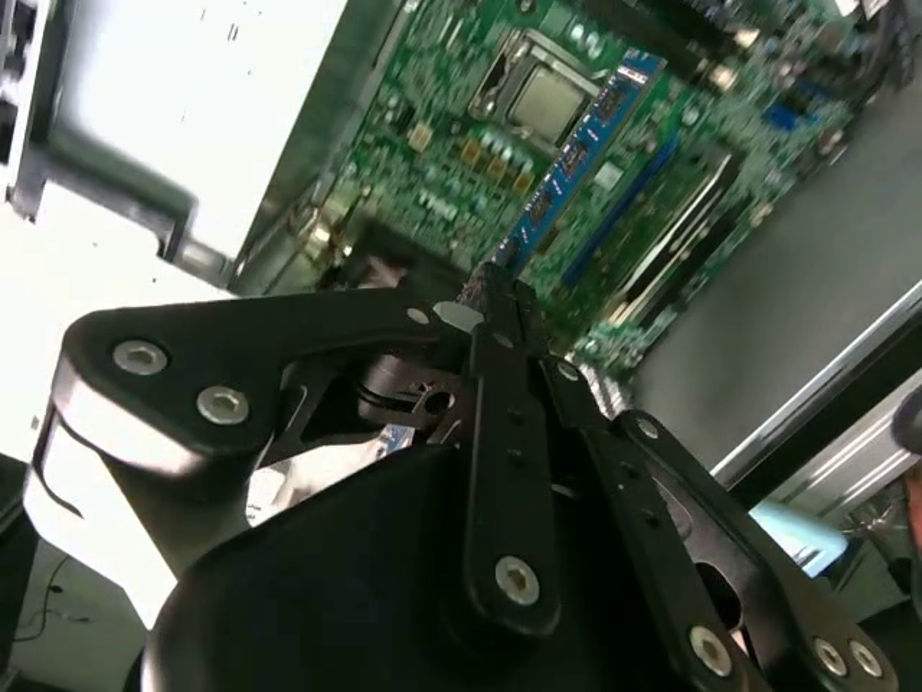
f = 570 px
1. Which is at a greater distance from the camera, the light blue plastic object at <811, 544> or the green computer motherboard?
Looks like the light blue plastic object.
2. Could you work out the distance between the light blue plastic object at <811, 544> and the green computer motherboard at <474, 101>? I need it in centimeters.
Approximately 46.0 cm.
